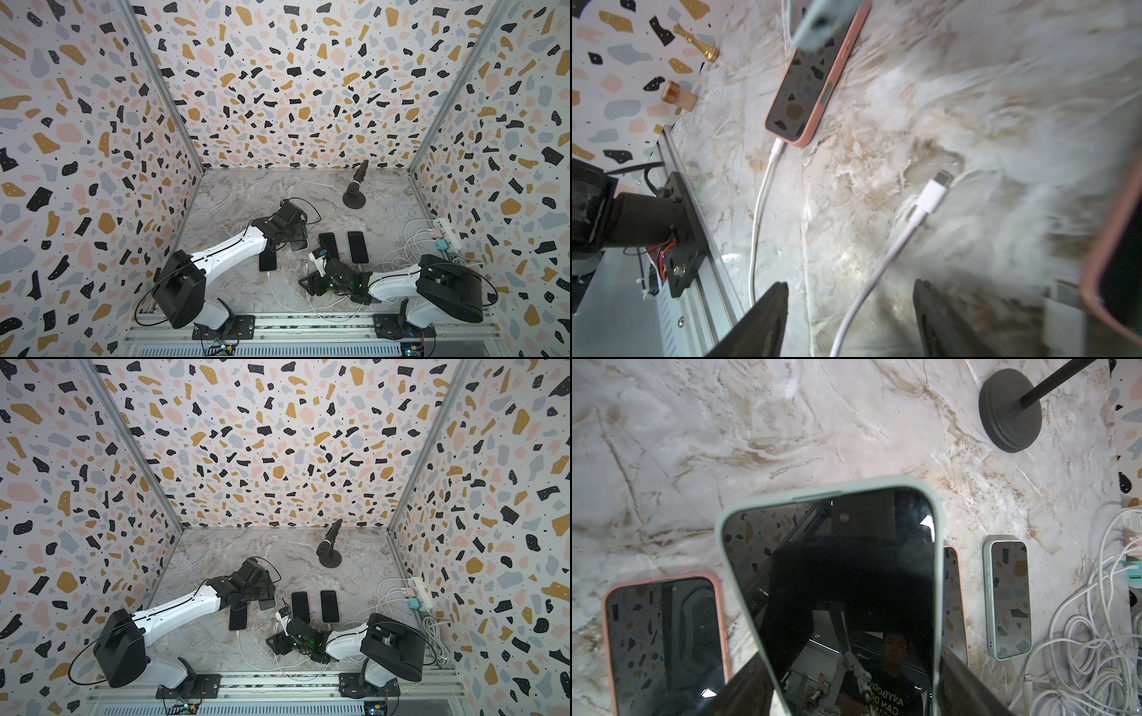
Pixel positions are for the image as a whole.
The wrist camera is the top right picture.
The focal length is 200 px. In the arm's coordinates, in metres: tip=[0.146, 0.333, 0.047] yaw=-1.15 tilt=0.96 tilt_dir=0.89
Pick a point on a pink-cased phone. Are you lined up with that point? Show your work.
Pink-cased phone: pixel (809, 83)
Spot straight below the gripper: (883, 284)
Error right in the picture ≈ -0.059 m
Error up in the picture ≈ 0.158 m
Picture right, in the arm's axes = (cos(yaw), sin(yaw)) = (cos(-1.15), sin(-1.15)) = (0.408, -0.913)
Picture up, in the arm's axes = (-sin(yaw), cos(yaw)) = (0.913, 0.408)
Move = error right · picture right + error up · picture up = -0.059 · (0.408, -0.913) + 0.158 · (0.913, 0.408) = (0.120, 0.118) m
New position = tip + move = (0.146, 0.333) + (0.120, 0.118) = (0.266, 0.451) m
Length of the move = √(0.120² + 0.118²) = 0.168 m
Lined up (within 0.02 m)? 0.168 ≥ 0.02, so no
